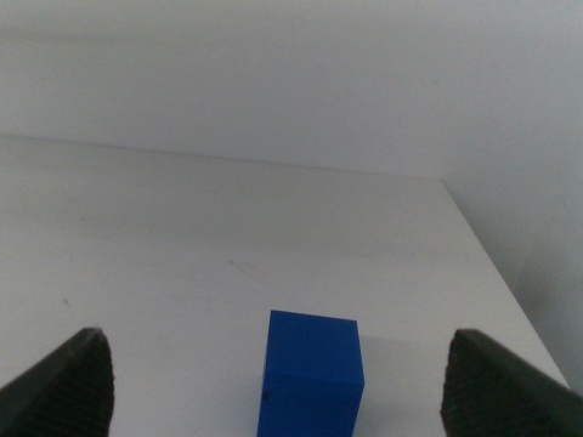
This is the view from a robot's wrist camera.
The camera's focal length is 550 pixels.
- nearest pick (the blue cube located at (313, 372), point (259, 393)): the blue cube located at (313, 372)
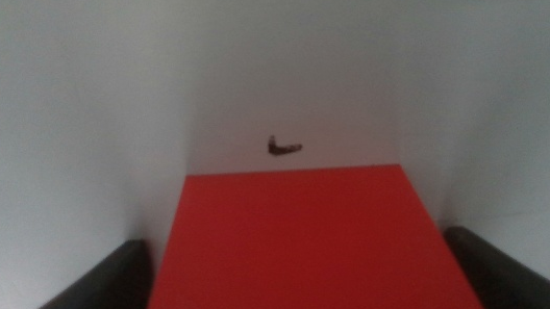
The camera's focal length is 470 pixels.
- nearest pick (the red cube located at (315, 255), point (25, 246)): the red cube located at (315, 255)
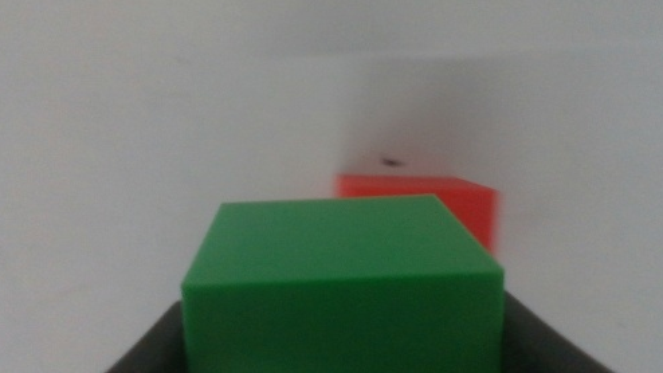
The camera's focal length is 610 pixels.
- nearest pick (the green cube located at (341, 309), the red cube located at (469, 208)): the green cube
